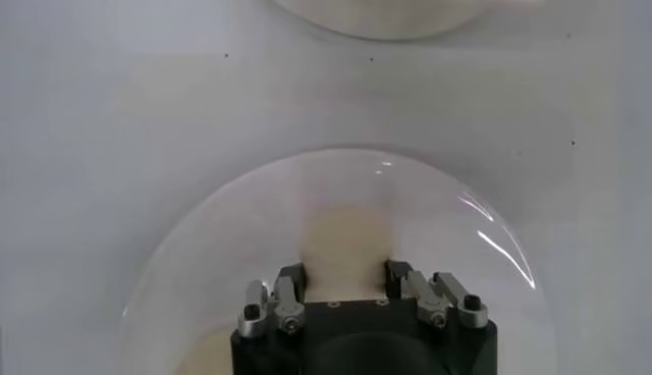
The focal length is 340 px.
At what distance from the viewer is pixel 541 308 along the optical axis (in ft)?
0.869

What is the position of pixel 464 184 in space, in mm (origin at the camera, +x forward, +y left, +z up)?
(253, -102, 7)

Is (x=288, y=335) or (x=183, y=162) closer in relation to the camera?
(x=288, y=335)

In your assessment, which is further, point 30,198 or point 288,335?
point 30,198

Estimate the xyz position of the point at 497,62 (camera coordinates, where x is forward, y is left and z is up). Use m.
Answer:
(0.280, -0.142, 0.110)

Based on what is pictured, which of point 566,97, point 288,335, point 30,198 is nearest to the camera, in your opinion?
point 288,335

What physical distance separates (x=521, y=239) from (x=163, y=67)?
313mm

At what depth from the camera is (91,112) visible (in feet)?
0.773

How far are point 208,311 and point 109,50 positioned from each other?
0.652ft

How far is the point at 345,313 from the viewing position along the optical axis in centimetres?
15.3

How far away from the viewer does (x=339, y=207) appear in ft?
0.805

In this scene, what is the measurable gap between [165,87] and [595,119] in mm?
357

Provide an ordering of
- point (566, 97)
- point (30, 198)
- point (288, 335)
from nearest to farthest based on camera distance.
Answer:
point (288, 335) < point (30, 198) < point (566, 97)

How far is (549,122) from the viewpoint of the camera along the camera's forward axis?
285 millimetres

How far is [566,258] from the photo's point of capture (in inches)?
11.26

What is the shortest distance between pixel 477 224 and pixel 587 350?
0.522 ft

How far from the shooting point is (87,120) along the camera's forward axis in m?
0.235

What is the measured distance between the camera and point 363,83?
0.263 meters

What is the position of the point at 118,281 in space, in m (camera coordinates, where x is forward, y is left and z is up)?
(0.236, 0.149, -0.062)

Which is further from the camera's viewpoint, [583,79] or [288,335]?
[583,79]

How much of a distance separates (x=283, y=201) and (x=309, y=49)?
0.119 m

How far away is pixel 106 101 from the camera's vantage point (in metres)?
0.237

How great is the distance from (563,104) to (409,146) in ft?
0.480
